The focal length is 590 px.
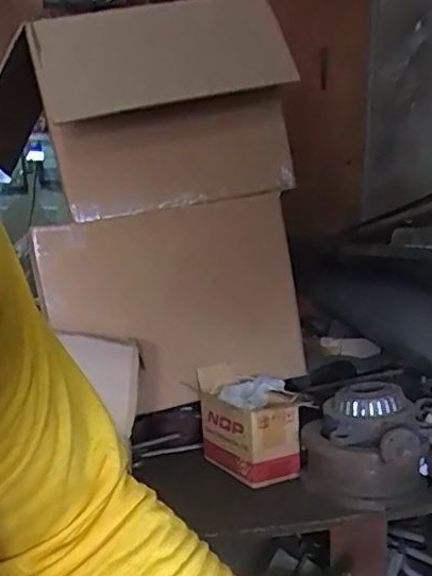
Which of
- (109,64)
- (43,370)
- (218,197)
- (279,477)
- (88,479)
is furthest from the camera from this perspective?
(218,197)

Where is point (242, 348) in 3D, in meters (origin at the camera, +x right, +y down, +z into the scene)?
(0.062, 0.145, 1.407)

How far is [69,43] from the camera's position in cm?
121.4

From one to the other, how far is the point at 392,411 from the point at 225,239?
22.74 inches

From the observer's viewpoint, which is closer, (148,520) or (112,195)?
(148,520)

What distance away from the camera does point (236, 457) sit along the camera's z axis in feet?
3.613

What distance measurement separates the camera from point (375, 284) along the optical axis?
1347mm

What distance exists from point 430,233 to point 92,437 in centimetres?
103.8

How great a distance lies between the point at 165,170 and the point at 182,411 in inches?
21.19

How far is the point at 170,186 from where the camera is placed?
132.1 centimetres

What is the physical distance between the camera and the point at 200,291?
1.451 meters

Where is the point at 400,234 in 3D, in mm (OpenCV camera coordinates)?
(394, -111, 1284)

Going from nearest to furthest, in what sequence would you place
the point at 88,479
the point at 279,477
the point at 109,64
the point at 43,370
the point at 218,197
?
the point at 43,370, the point at 88,479, the point at 279,477, the point at 109,64, the point at 218,197

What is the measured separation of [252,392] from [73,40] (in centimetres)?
76.8

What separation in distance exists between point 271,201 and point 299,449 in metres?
0.526

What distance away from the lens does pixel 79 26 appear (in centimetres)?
121.9

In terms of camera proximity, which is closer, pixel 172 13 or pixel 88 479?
pixel 88 479

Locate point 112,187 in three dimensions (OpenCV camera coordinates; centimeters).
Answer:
(-21.9, -20.8, 128.8)

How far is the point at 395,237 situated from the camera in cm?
128.9

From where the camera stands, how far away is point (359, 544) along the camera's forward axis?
960mm

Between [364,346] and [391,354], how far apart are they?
112 millimetres

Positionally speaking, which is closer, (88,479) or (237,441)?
(88,479)

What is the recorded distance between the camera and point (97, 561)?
0.998ft
